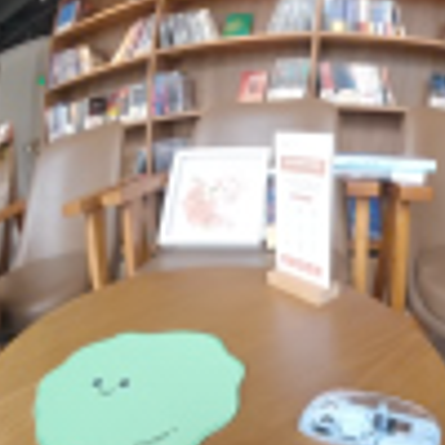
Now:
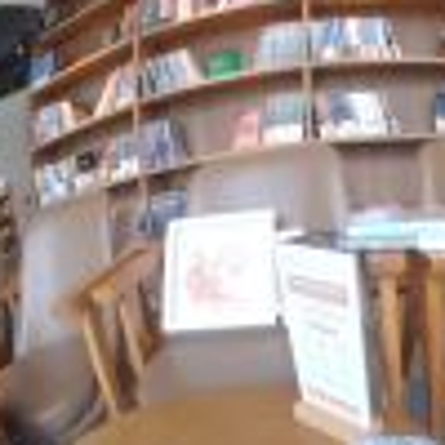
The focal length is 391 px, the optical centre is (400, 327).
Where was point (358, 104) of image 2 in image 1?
[359, 75]
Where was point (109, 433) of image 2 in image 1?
[102, 293]
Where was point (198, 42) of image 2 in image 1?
[218, 4]
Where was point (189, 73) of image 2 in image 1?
[206, 31]
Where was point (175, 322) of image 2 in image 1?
[170, 236]
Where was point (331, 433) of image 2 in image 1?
[296, 294]
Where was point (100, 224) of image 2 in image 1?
[111, 150]
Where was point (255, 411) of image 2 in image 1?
[234, 280]
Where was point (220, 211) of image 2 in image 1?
[222, 146]
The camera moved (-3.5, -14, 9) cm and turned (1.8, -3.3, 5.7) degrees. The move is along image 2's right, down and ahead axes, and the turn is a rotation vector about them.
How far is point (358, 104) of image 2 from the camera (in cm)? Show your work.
Match in image 1: (359, 75)
Lens distortion: too large to triangulate
Depth ≈ 158.4 cm
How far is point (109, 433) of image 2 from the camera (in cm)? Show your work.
Match in image 1: (102, 293)
Lens distortion: too large to triangulate
Depth ≈ 41.1 cm
